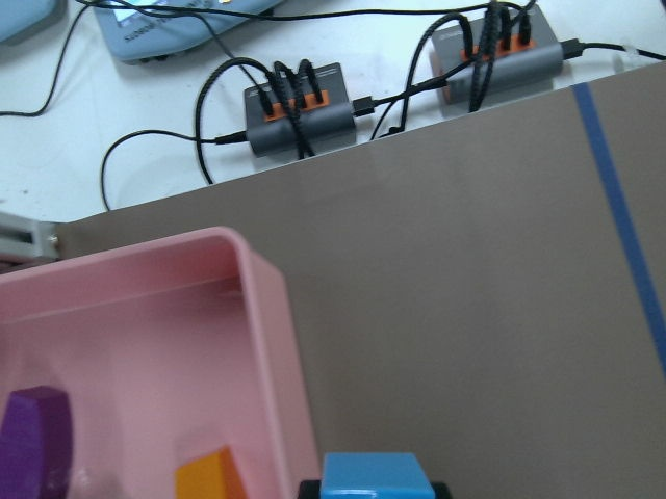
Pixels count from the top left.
Question: Of pixel (25, 88) and pixel (445, 229), which has the smaller depth?
Answer: Pixel (445, 229) is nearer.

Question: Of pixel (148, 42) and pixel (463, 151), which has the smaller depth?
Answer: Pixel (463, 151) is nearer.

Question: What's the range from the camera to pixel (416, 237) (centimeters)?
Answer: Close to 31.1 centimeters.

Question: Checking: how far is pixel (531, 384) from pixel (463, 151) (centimeters)?
Answer: I get 15.1 centimeters.

Question: Depth of pixel (557, 445) from the viewer (centimeters)?
Answer: Roughly 28.2 centimeters from the viewpoint.

Question: Please report the distance between the lens and pixel (531, 384). Measure in centimeters.
Answer: About 28.9 centimeters.

